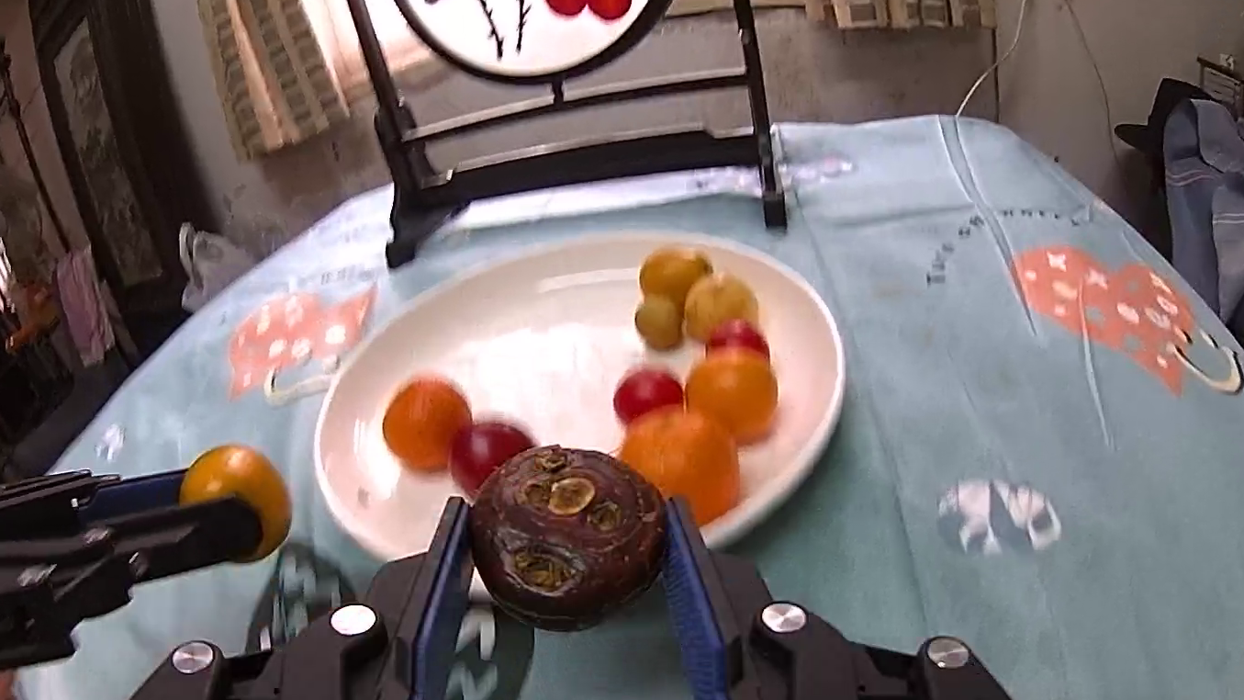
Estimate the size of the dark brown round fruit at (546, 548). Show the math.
True size ≈ 4.1 cm
Opposite edges: (490, 593), (640, 475)
Size in pixels = √((640 − 490)² + (593 − 475)²) = 191 px
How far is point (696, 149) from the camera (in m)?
0.453
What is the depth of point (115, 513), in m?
0.138
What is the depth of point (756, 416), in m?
0.218
